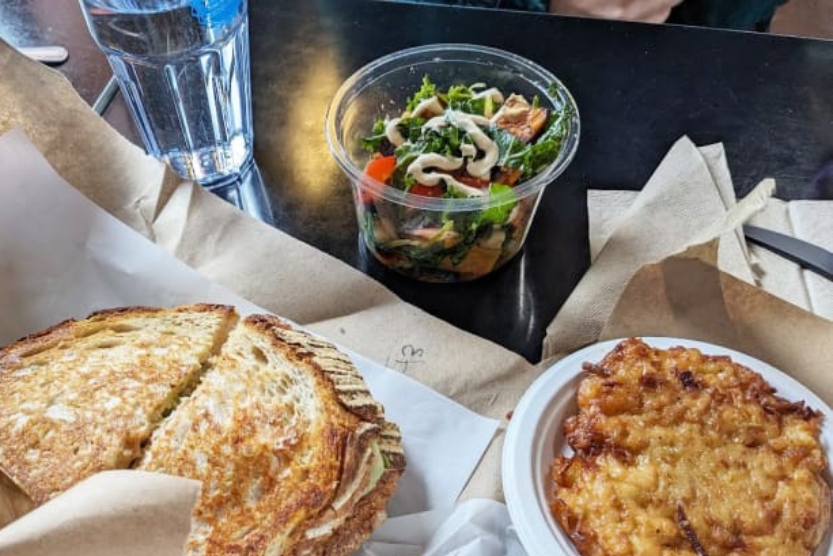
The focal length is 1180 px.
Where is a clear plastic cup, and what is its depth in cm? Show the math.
Pixel: (435, 218)
Edge pixels: (432, 280), (446, 46)
Size in pixels = √((446 − 432)² + (280 − 46)²) = 234 px
Physical size ≈ 10.7 cm
Distance from the camera = focal length × physical size / size in pixels = 1180 × 10.7 / 234 = 54.0 cm
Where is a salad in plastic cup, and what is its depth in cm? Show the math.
Pixel: (449, 154)
Edge pixels: (362, 241), (541, 67)
Size in pixels = √((541 − 362)² + (241 − 67)²) = 250 px
Physical size ≈ 11.2 cm
Distance from the camera = focal length × physical size / size in pixels = 1180 × 11.2 / 250 = 52.9 cm
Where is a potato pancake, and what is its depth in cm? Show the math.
Pixel: (689, 477)
Edge pixels: (567, 420), (822, 537)
Size in pixels = √((822 − 567)² + (537 − 420)²) = 281 px
Physical size ≈ 10.6 cm
Distance from the camera = focal length × physical size / size in pixels = 1180 × 10.6 / 281 = 44.5 cm
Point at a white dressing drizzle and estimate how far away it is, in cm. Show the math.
Pixel: (476, 137)
Edge pixels: (447, 112), (492, 167)
Size in pixels = √((492 − 447)² + (167 − 112)²) = 71 px
Physical size ≈ 3.1 cm
Distance from the camera = focal length × physical size / size in pixels = 1180 × 3.1 / 71 = 51.5 cm
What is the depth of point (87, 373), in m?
0.467
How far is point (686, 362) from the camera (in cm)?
47.5
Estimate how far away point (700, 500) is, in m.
0.439
